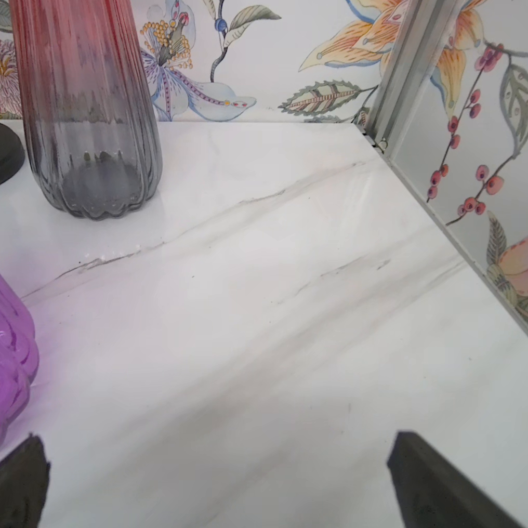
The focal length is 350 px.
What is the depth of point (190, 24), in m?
0.382
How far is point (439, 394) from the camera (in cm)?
19.9
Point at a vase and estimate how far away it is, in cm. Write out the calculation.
Position in the image: (91, 139)
Edges: (21, 96), (145, 79)
Size in pixels = √((145 - 21)² + (96 - 79)²) = 125 px
Real size ≈ 8.3 cm
Depth = focal length × real size / size in pixels = 350 × 8.3 / 125 = 23.2 cm
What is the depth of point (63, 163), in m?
0.255
